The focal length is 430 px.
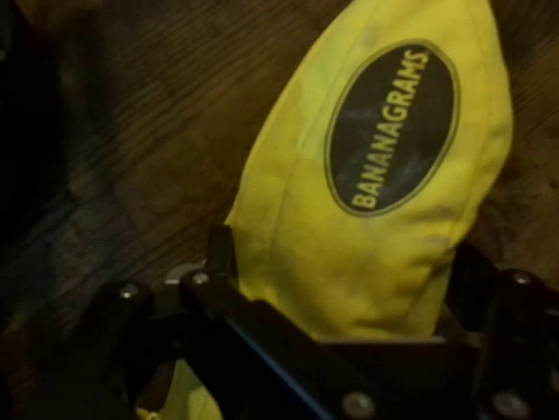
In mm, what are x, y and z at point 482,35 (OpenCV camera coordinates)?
(54, -47, 119)

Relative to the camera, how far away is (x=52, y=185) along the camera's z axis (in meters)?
0.161

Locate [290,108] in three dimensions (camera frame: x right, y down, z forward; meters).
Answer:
(0.003, -0.031, 0.132)

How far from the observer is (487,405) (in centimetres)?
7.2

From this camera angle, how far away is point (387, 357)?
9.3 centimetres

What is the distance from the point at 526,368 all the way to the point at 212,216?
119 mm

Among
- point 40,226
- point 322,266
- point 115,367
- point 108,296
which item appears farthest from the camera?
point 40,226

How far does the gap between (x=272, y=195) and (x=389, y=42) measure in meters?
0.055

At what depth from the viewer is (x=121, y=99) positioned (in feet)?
0.519

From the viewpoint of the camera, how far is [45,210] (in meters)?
0.163

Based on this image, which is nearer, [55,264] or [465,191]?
[465,191]

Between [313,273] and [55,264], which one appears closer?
[313,273]

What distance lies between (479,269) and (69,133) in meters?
0.151

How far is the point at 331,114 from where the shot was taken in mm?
125

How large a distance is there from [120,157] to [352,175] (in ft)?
0.300

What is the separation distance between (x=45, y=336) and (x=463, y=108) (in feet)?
0.578

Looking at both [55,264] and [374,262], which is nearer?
[374,262]

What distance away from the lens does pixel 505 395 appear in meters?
0.073

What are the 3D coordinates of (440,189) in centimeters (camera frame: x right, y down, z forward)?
(4.4, -0.6, 12.1)

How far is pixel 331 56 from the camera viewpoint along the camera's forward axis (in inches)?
4.96

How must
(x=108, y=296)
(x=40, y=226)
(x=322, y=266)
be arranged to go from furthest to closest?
(x=40, y=226) → (x=322, y=266) → (x=108, y=296)

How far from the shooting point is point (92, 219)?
0.166 m

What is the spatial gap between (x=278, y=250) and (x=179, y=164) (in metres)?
0.059
